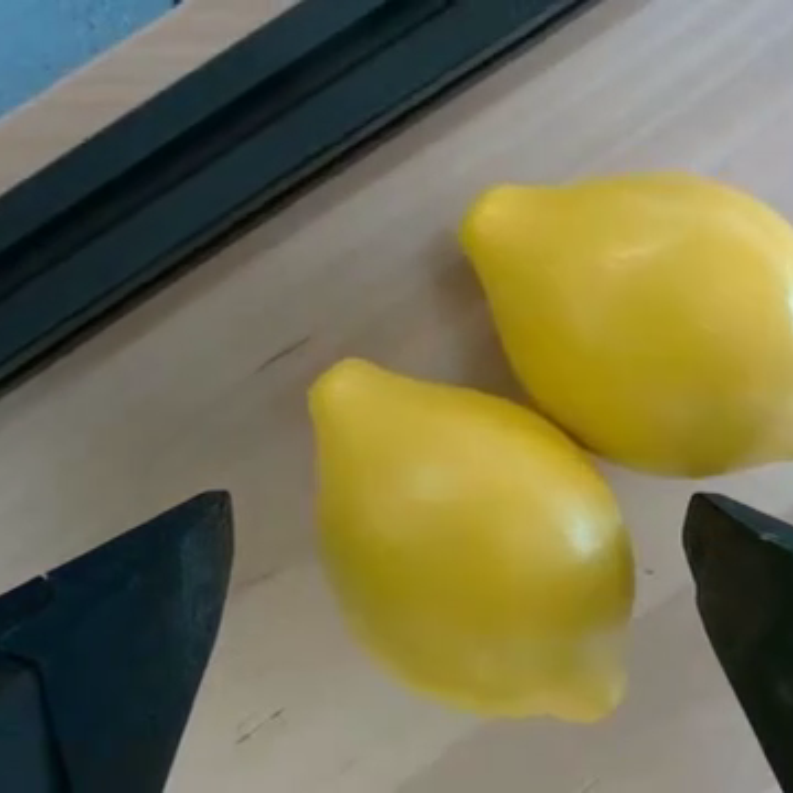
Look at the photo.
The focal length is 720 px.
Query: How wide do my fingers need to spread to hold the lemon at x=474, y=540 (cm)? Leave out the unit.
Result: 4.5
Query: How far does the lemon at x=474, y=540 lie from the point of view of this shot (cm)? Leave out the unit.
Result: 9.5
